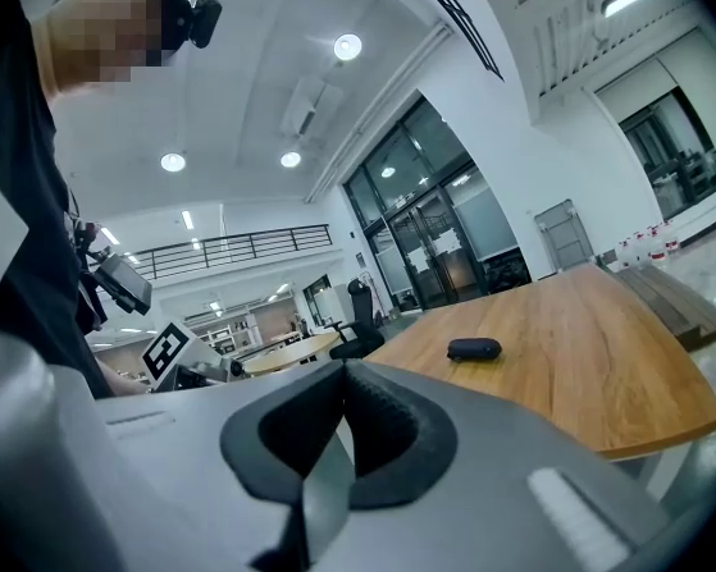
Tell me the distance from the camera to pixel (451,254). Use meters.
Around 3.65 meters

closer one? pixel (463,160) / pixel (416,234)
Pixel (463,160)

Depth of pixel (431,187) from the viewer (meters)?
Around 3.47 meters

What's the distance from my viewpoint to pixel (377,239) (meters)?
Around 4.97 meters

So which is further, pixel (265,173) or pixel (409,97)?
Pixel (265,173)

How far would I have to move to get from pixel (451,254) to pixel (377,239) in a straight line (meters)?
Around 1.99 meters

